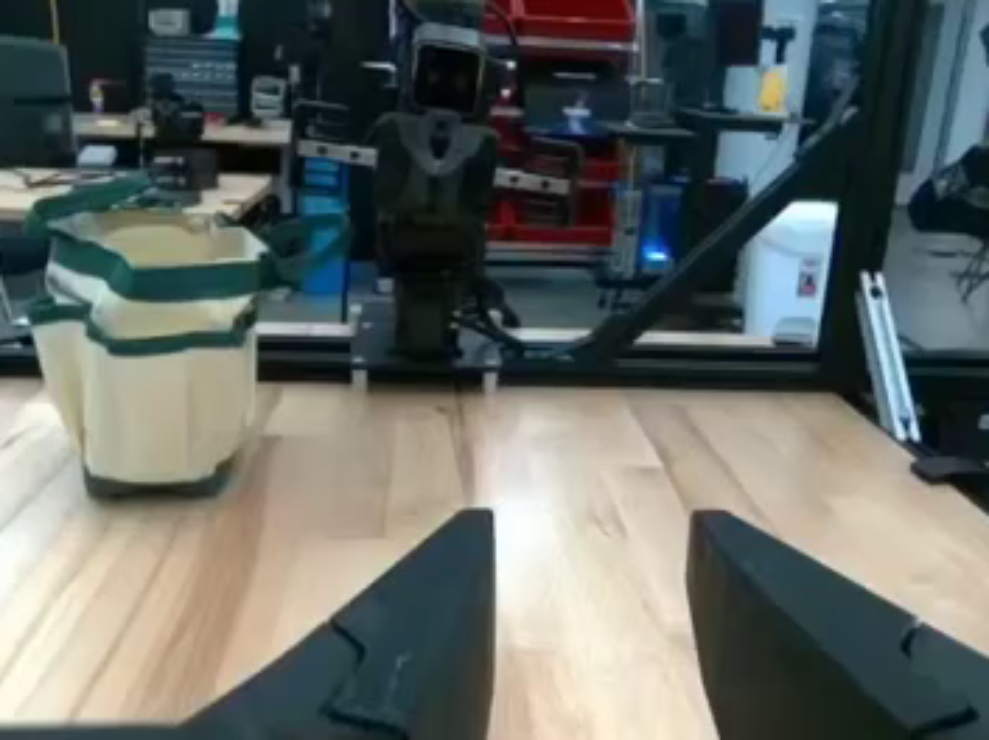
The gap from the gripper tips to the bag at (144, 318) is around 42.7cm.
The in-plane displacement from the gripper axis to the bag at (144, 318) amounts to 20.7cm to the left and 6.7cm down.
